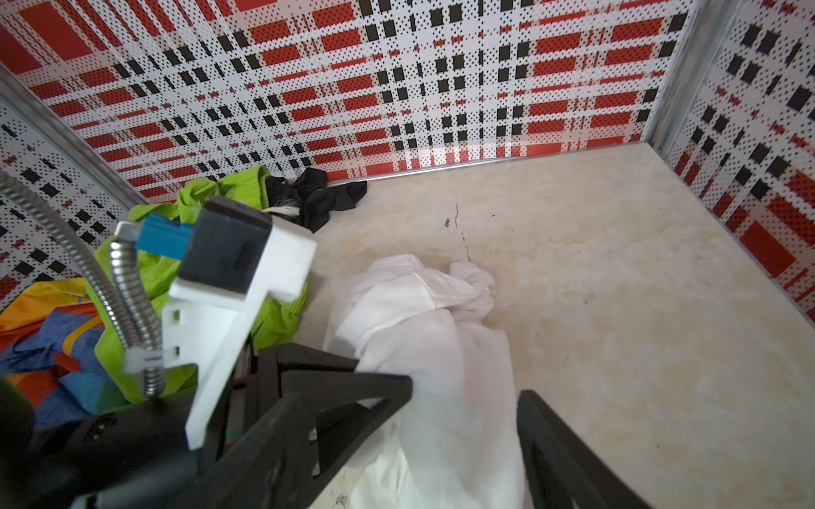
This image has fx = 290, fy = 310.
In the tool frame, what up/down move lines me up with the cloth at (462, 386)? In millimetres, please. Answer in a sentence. The up/down offset of the cloth at (462, 386) from the tool axis, in the gripper's own frame, is 69 millimetres down.
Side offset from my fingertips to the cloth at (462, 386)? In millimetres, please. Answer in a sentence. The left/right gap between the gripper fingers and the cloth at (462, 386) measures 35 millimetres to the right.
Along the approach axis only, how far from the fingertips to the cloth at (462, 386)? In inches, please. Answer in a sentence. The along-axis distance from the fingertips to the cloth at (462, 386) works out to 2.5 inches.
